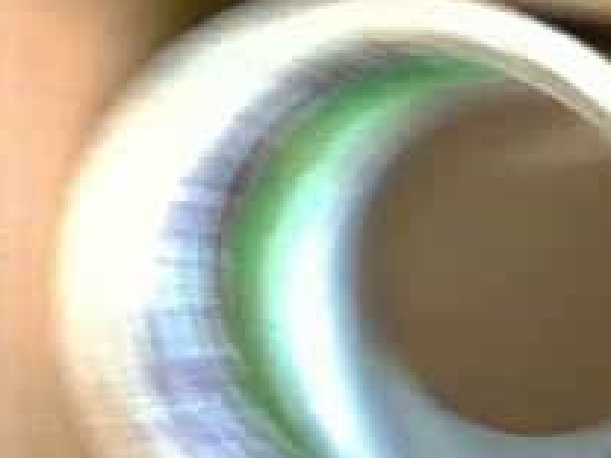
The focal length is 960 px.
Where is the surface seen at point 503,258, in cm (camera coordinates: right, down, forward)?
(4.1, 0.6, 19.7)

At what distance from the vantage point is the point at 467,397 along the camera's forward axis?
0.205 m

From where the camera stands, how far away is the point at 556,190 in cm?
19.1

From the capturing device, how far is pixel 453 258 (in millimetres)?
200

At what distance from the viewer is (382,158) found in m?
0.200

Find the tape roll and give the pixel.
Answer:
[166,332]

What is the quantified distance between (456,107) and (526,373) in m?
0.058

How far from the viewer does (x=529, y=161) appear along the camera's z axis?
0.192m

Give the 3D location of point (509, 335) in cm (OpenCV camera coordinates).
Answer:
(4.3, 2.2, 20.0)

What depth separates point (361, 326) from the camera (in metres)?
0.207

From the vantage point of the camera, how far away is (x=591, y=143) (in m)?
0.187

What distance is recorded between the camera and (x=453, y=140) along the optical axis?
196mm
